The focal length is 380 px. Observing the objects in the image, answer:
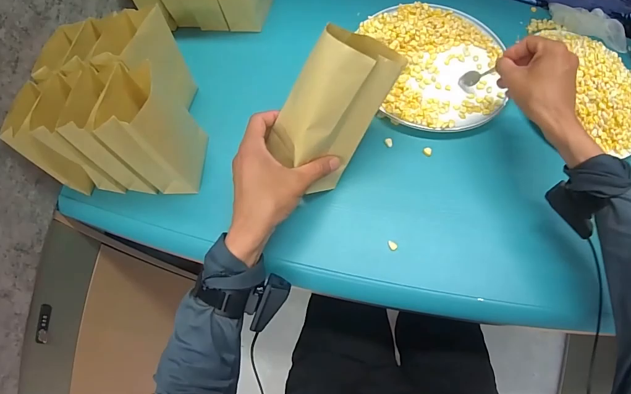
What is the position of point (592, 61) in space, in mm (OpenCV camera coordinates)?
(404, -203, 426)

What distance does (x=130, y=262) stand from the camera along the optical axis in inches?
30.30

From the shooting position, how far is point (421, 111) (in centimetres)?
49.0

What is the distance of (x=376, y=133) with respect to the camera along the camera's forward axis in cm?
50.5

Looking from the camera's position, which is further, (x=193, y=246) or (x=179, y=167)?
(x=193, y=246)

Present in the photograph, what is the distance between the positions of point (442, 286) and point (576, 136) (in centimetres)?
22.9

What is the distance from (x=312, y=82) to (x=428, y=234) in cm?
22.9

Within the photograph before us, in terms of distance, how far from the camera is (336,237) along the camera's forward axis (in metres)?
0.463

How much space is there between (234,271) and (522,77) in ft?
1.216

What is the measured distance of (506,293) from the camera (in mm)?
403

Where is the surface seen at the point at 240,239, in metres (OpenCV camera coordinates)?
(-0.076, 0.043, 0.380)

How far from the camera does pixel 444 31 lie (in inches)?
21.17

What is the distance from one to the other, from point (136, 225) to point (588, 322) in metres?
0.647

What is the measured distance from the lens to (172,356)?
1.235 feet

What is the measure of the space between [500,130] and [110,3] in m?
0.672

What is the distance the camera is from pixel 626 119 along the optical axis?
415 millimetres

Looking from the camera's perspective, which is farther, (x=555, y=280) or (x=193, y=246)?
(x=193, y=246)

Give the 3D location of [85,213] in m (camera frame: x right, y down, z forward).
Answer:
(-0.383, 0.028, 0.545)

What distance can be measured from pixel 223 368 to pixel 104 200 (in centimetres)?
32.8

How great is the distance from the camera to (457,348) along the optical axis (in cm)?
62.5
